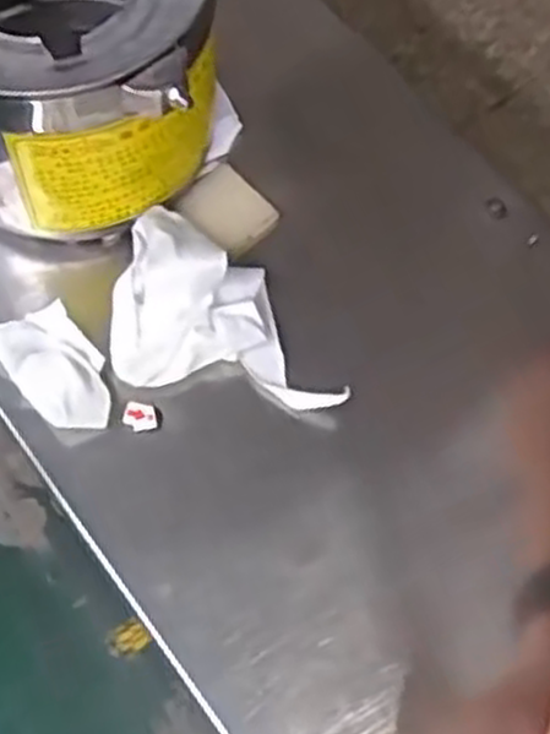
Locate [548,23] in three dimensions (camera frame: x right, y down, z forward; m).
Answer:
(0.413, -0.518, 1.459)

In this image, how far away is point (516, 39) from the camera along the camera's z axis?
4.753 ft

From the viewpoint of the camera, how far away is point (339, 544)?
1.357 ft

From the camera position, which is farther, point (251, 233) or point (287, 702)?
point (251, 233)

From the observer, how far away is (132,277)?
0.434 m

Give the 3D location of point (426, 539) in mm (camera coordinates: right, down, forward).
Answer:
(102, 116, 681)

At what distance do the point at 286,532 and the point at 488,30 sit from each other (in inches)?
48.49

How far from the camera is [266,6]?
1.743ft

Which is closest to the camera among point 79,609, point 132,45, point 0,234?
point 132,45

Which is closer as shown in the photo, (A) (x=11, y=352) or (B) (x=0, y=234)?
(A) (x=11, y=352)

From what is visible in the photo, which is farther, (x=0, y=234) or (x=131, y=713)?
(x=0, y=234)

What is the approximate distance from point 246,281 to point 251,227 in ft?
0.121

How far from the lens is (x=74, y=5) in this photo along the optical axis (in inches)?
18.44

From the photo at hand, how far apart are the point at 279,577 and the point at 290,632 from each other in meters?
0.022

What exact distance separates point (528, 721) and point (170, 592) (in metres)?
0.168

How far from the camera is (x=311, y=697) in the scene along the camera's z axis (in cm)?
38.4

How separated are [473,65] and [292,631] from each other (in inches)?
47.36

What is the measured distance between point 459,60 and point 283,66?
3.231ft

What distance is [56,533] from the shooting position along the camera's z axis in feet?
1.405

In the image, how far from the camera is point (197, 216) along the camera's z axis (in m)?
0.461

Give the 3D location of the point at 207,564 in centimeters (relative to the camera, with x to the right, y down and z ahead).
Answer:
(-2.7, 7.9, 40.3)

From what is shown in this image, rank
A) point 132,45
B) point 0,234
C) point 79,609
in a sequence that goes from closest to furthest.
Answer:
point 132,45
point 79,609
point 0,234

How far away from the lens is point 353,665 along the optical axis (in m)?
0.390
